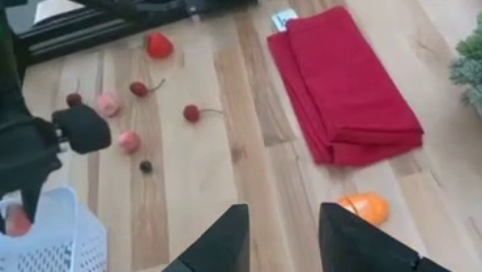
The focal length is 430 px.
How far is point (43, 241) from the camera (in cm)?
51.3
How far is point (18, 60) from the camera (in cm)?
71.4
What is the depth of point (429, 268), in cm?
6.9
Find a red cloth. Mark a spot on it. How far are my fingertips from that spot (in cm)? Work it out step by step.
Where the fingertips would meet: at (285, 218), depth ≈ 10.9 cm
Red cloth: at (361, 124), depth ≈ 47.9 cm
Forward = object depth - fingertip depth = 47.9 - 10.9 = 37.0 cm
Right of the fingertips ≈ 12.2 cm
Down from the fingertips ≈ -4.2 cm
Straight-line distance = √(forward² + right² + down²) = √(37.0² + 12.2² + (-4.2)²) = 39.2 cm
